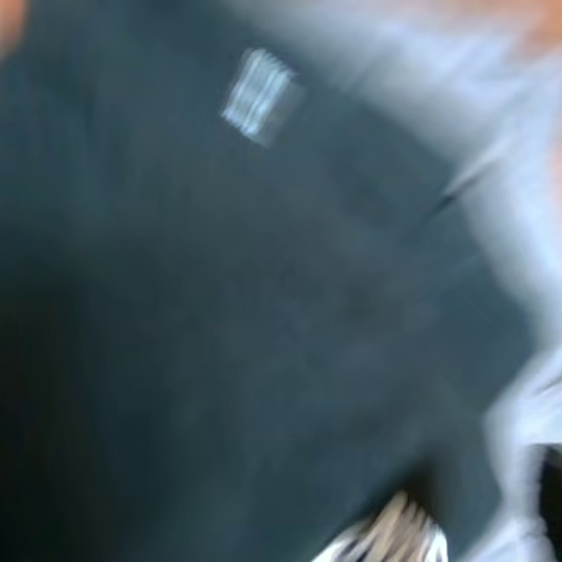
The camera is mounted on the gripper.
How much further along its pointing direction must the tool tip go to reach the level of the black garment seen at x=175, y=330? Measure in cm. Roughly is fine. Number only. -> 16
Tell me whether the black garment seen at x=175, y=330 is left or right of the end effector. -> left
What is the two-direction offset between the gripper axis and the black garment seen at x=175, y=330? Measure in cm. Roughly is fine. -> left 8, then down 7
